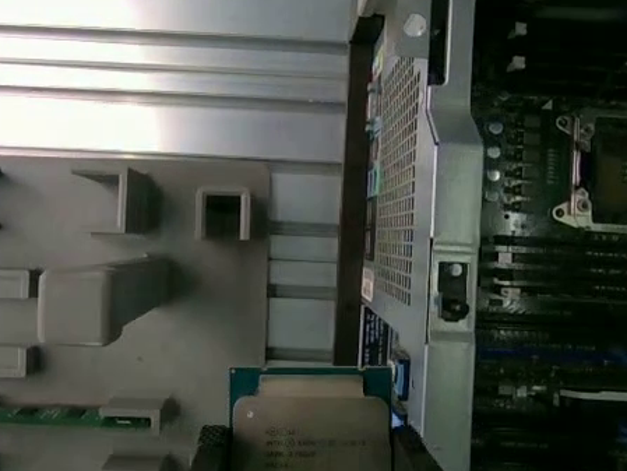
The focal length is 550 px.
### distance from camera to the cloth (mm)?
not in this picture

